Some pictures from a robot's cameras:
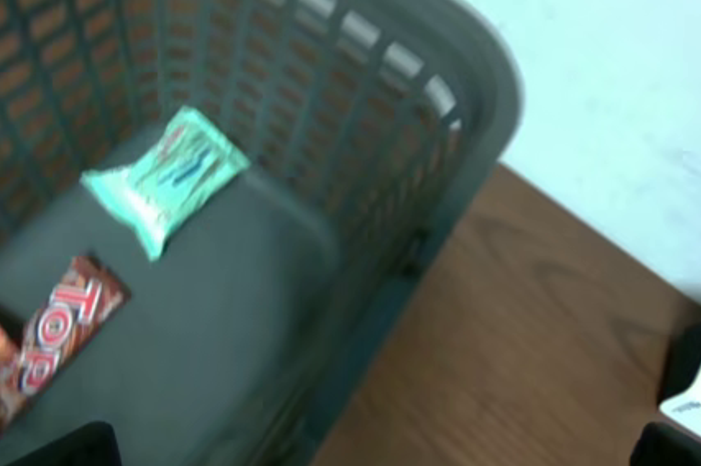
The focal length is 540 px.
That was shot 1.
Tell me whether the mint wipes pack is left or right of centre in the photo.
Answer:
left
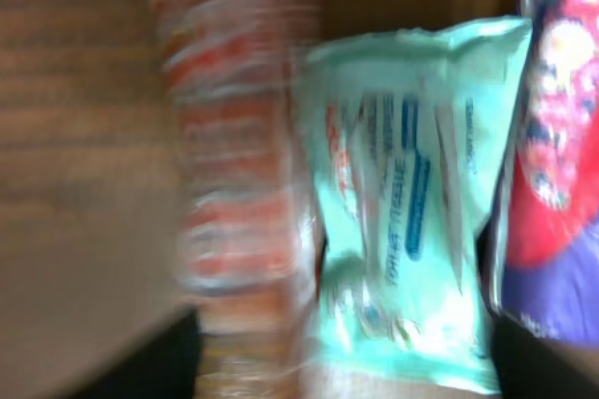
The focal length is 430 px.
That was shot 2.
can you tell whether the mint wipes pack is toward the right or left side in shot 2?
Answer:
right
